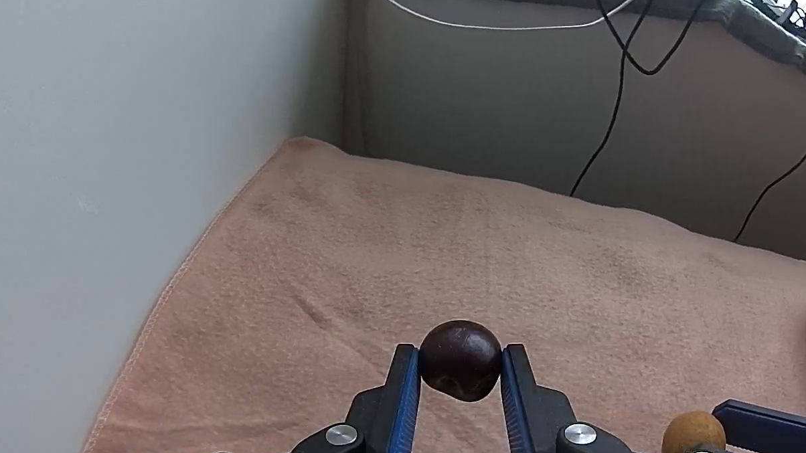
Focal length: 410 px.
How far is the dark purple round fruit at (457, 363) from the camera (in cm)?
11.9
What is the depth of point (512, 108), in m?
0.394
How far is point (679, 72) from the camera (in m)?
0.343
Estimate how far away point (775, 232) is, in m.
0.449
